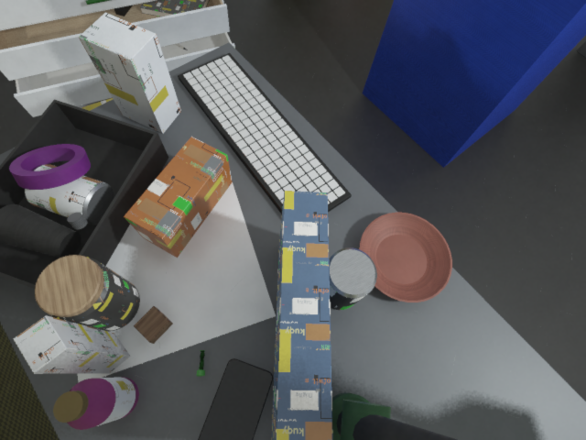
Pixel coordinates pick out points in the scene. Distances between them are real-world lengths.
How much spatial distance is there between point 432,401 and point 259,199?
43.8 centimetres

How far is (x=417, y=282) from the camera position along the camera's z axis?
1.981 feet

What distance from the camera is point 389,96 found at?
5.107ft

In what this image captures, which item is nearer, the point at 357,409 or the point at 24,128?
the point at 357,409

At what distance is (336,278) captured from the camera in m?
0.49

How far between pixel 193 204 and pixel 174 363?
0.804 feet

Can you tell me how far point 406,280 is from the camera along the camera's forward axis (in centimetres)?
60.5

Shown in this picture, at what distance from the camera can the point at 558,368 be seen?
1.24m

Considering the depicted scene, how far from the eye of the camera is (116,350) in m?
0.49

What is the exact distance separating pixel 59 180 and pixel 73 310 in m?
0.22

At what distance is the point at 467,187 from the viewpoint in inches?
59.73

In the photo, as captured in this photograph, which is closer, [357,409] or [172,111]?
[357,409]

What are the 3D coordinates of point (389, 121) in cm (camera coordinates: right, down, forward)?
(45.5, -46.3, 163.4)

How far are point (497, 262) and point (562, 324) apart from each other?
30.6cm

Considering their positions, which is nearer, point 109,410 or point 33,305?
point 109,410

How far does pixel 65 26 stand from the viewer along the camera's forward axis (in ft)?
4.12

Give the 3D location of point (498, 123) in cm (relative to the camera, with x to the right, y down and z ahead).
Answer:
(99.3, -46.7, 167.7)
